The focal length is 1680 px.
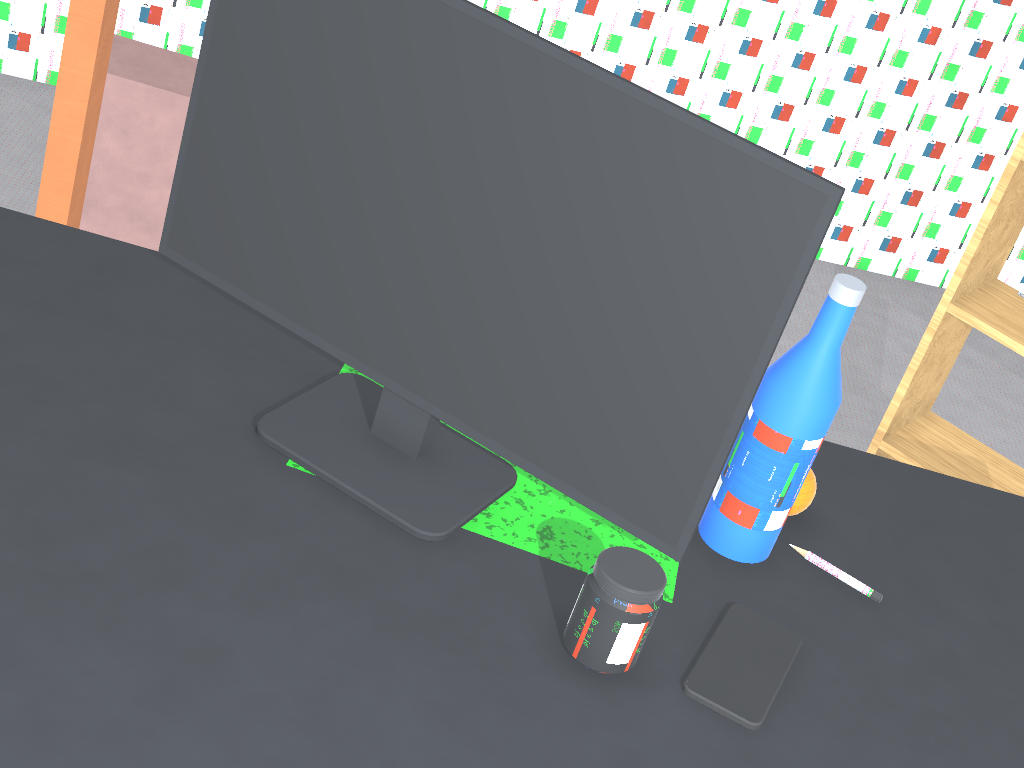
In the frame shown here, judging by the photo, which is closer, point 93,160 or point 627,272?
point 627,272

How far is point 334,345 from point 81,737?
50.5cm

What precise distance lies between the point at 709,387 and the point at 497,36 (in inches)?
13.48

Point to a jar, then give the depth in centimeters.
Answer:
(615, 610), 139.8 centimeters

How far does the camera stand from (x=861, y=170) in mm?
4602

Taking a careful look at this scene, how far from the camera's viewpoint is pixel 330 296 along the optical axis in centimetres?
158.0

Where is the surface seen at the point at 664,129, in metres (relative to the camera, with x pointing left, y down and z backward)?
(-0.123, -0.205, -1.352)

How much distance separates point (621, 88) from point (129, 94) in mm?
1894

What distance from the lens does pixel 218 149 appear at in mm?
1589

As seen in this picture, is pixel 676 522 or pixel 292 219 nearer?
pixel 676 522

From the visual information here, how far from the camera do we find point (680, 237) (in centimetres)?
137.7

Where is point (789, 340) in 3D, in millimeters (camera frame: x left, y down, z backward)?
(-704, -110, -4262)

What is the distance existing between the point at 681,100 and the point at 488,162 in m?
3.081

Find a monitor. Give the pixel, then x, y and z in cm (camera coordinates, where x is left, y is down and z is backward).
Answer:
(488, 258), at (2.1, -11.0, -147.8)

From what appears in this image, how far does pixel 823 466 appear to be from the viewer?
1.845 m

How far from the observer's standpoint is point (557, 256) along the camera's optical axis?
1.442 meters

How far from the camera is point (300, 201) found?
1561mm

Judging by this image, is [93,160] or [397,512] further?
[93,160]

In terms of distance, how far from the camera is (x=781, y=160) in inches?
51.67
